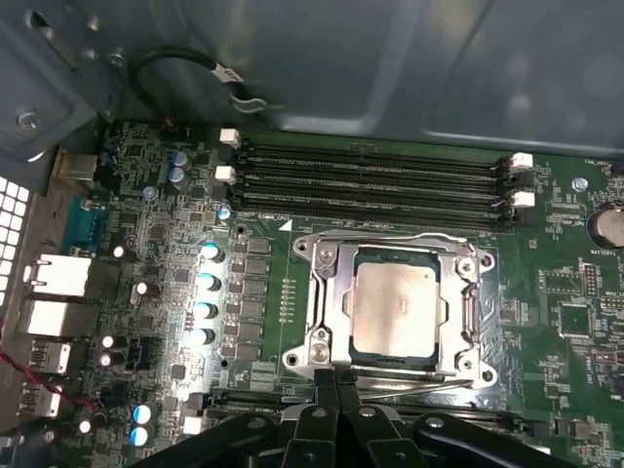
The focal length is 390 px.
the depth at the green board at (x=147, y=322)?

Around 18.7 centimetres.

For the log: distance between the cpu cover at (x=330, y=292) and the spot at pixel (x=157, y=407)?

Around 9.7 centimetres.

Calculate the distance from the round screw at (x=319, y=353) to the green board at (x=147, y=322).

Around 8.4 centimetres.

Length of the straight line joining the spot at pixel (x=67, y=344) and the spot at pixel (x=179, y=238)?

Around 6.8 centimetres.

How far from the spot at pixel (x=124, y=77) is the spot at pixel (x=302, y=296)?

Around 12.8 centimetres.

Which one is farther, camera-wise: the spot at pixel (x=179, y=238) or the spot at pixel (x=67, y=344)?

The spot at pixel (x=179, y=238).

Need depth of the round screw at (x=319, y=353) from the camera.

Around 18.2 centimetres.

